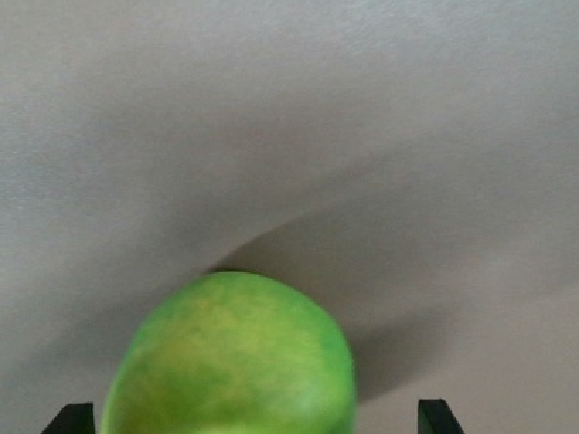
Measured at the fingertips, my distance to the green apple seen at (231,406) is 23 mm.
